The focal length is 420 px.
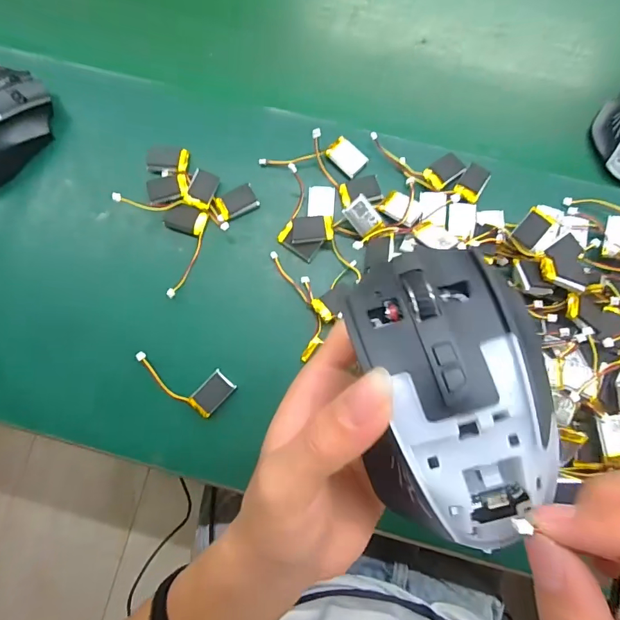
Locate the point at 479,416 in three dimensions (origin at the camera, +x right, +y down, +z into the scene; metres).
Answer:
(0.057, 0.035, 0.142)

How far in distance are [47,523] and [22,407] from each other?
0.954 m

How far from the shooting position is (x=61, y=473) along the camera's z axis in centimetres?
104.7

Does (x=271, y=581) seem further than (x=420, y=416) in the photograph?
Yes

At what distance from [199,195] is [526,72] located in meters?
0.303

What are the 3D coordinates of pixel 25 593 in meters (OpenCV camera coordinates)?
(-0.674, 0.671, 1.005)

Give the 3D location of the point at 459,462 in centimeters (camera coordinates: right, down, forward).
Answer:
(5.2, 5.3, 14.7)

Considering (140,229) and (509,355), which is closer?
(509,355)

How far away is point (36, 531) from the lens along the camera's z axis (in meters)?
1.039

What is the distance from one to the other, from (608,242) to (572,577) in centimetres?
26.4

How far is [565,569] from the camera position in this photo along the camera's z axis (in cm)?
14.0

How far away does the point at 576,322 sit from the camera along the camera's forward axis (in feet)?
0.985

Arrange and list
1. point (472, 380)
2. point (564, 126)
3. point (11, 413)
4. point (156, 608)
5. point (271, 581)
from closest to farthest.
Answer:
1. point (472, 380)
2. point (271, 581)
3. point (156, 608)
4. point (11, 413)
5. point (564, 126)

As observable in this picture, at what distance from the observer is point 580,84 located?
1.173ft

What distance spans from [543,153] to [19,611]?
1373mm

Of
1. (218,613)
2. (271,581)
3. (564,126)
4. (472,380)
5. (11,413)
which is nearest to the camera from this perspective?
(472,380)

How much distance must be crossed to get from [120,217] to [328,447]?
0.286m

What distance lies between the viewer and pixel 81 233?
34.3 centimetres

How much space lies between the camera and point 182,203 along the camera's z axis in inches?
13.13

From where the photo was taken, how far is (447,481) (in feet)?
0.481

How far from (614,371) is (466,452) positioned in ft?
0.678

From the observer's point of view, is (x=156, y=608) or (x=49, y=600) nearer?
(x=156, y=608)

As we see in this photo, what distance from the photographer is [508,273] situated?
1.076 ft
